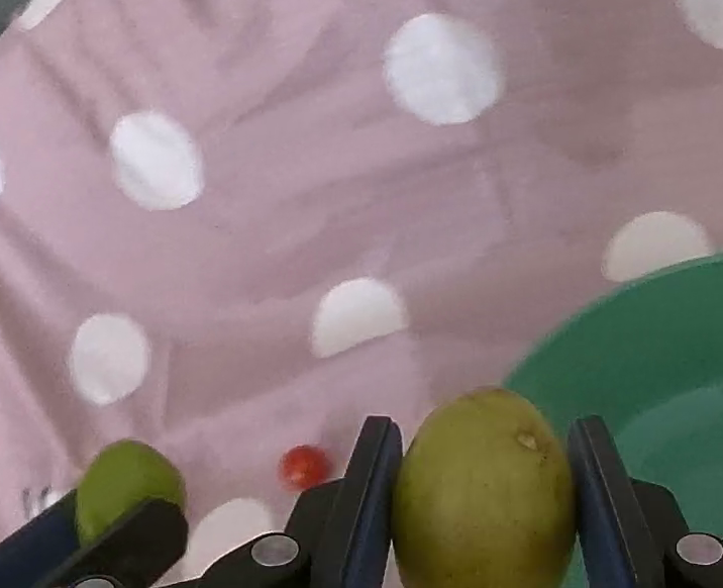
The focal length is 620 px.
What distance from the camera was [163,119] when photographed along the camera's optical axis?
1.279 feet

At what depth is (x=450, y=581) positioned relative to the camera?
9.4 cm

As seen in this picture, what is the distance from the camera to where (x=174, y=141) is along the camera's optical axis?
0.39 m

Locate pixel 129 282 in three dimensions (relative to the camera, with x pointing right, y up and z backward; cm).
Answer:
(-17.8, 0.8, -45.4)

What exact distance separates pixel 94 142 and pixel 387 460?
1.250 feet

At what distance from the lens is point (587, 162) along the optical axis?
37.9cm

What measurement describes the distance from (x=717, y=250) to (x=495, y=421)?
310 millimetres

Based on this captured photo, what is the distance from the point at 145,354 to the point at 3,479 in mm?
180

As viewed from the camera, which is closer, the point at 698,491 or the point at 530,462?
the point at 530,462

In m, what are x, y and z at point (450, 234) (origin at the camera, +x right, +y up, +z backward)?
(0.059, 0.039, -0.408)

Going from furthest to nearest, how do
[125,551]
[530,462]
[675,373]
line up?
[675,373] > [125,551] > [530,462]

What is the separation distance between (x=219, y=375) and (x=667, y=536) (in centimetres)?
38.4

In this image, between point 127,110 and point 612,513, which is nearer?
point 612,513

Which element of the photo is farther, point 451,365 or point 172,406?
point 172,406

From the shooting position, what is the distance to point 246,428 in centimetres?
39.7

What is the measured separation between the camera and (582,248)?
15.25 inches

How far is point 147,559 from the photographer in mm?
147

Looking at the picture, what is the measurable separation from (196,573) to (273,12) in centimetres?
34.3

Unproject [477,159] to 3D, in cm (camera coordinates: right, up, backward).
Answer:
(7.2, 8.5, -38.3)

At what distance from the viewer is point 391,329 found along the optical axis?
423 mm

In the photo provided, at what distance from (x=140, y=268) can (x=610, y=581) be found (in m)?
0.42

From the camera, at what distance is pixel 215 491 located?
393 millimetres

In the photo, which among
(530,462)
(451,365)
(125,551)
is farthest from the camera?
(451,365)
